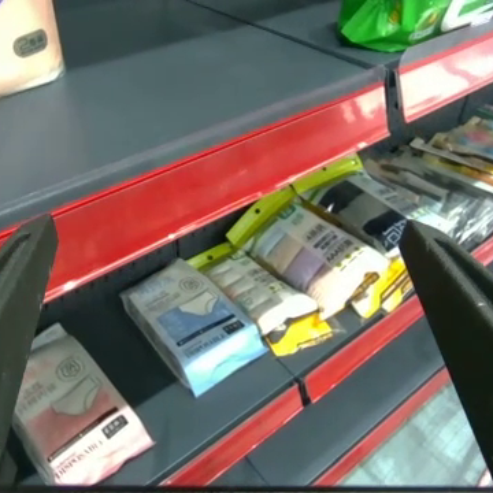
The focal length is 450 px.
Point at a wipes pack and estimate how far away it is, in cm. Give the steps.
Position in the image: (200, 330)
Edges: (158, 350), (226, 297)
Size in pixels = sqrt((226 - 158)^2 + (350 - 297)^2) = 86 px
True size: about 12.7 cm
Distance = focal length * true size / size in pixels = 450 * 12.7 / 86 = 66.5 cm
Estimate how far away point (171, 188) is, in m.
0.257
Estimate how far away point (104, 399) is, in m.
0.562
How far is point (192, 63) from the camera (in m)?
0.348
